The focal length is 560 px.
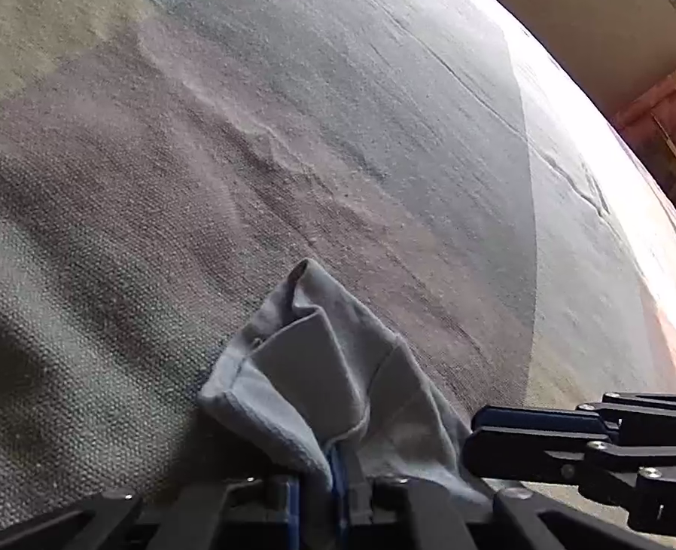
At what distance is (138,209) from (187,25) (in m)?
0.110

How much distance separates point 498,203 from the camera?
32.0 centimetres

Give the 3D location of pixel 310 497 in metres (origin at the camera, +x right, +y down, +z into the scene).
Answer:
(-0.006, 0.050, 0.120)

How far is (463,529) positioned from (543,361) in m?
0.192

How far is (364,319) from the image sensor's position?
167mm

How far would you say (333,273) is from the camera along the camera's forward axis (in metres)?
0.187

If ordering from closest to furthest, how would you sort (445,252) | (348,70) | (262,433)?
1. (262,433)
2. (445,252)
3. (348,70)

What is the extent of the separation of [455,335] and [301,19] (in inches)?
7.43

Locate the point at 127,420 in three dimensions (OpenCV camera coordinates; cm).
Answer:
(-4.6, 3.2, 11.5)

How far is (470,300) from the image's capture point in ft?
0.779

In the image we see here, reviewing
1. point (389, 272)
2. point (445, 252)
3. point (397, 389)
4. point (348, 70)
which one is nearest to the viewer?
point (397, 389)

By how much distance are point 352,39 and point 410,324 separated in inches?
7.73

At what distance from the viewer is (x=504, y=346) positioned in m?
0.237

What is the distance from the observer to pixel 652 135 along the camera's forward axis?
178.9 cm

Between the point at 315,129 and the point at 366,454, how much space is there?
0.447ft

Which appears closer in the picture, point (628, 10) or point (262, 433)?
point (262, 433)

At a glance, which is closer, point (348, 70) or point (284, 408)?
point (284, 408)

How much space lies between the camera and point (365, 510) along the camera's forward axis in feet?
0.332

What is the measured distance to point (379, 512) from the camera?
10.1cm

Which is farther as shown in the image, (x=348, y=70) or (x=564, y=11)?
(x=564, y=11)

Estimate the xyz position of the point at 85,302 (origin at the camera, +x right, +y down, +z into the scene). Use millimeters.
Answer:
(-60, 6, 124)

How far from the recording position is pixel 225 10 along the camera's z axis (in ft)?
0.787

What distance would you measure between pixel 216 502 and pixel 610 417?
0.574ft
